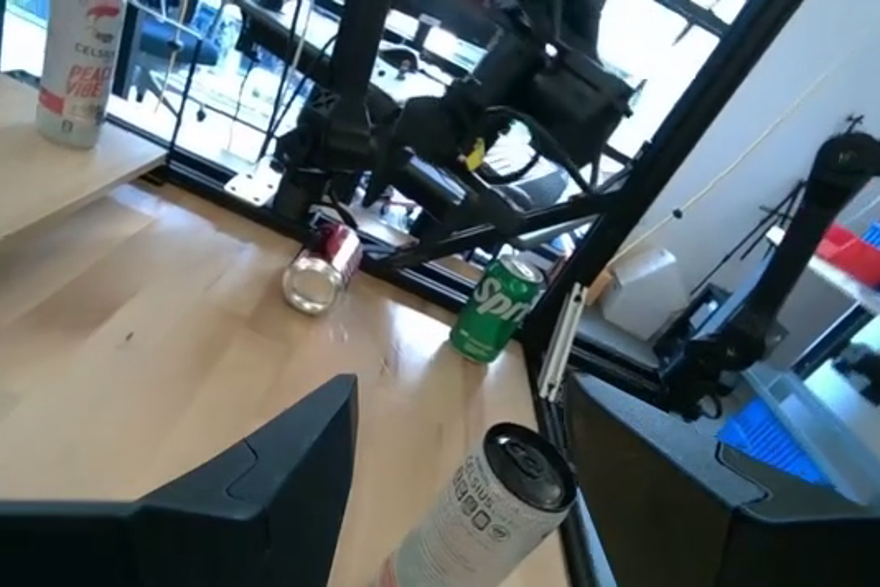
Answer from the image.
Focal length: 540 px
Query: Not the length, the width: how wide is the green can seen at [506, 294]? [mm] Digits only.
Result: 63
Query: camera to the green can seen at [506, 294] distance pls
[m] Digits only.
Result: 0.58
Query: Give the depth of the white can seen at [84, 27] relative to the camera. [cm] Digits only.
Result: 48
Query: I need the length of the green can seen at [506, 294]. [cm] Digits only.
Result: 13
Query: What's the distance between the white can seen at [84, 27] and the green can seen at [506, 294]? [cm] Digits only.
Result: 48
